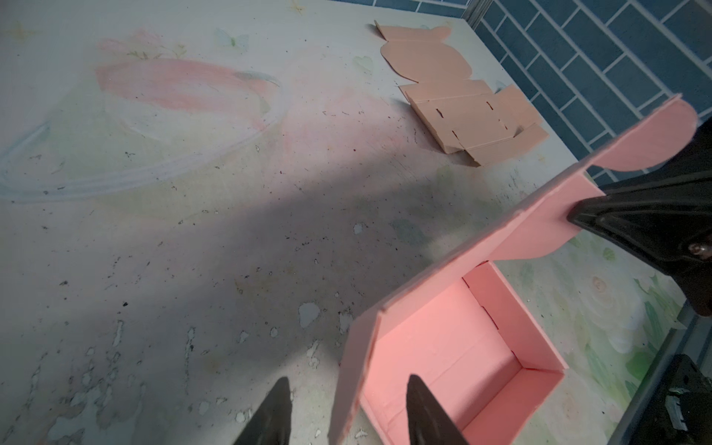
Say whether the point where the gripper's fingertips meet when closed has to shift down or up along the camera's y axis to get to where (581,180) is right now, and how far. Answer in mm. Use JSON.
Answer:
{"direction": "up", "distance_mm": 83}

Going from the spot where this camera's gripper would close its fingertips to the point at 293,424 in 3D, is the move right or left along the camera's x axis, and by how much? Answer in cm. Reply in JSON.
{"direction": "left", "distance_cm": 3.9}

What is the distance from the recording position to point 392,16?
19.73 inches

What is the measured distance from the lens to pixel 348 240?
26.5 centimetres

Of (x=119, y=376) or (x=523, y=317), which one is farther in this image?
(x=523, y=317)

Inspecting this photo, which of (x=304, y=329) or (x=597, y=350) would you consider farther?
(x=597, y=350)

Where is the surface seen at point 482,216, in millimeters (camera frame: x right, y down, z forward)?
(190, -34, 348)

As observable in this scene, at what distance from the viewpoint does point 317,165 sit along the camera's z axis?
29.2 cm

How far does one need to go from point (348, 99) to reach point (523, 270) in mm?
326

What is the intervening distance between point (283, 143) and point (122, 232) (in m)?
0.170

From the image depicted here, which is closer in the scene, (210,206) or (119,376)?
(119,376)

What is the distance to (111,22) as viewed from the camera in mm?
281

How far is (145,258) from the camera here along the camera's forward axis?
0.656 ft

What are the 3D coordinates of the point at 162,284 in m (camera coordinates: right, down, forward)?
(-0.145, 0.030, 0.197)

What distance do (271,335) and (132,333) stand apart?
9.6 centimetres

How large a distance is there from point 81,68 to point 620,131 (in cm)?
84.7

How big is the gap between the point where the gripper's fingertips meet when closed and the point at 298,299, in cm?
13.8

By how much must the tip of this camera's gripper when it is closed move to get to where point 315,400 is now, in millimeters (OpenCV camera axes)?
(-24, 65, 104)

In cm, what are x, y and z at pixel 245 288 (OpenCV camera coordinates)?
(-8.7, 3.6, 21.5)

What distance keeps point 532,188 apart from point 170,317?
0.519m

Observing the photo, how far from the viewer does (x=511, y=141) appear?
1.489ft

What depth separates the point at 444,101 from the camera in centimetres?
43.3

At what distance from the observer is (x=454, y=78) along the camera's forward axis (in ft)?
1.563

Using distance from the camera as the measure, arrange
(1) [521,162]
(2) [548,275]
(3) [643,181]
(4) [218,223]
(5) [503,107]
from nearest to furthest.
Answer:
(3) [643,181] → (4) [218,223] → (2) [548,275] → (1) [521,162] → (5) [503,107]

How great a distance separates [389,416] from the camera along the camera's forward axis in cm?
20.8

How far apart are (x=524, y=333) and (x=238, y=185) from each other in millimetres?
309

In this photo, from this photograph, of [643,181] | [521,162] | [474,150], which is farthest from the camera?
[521,162]
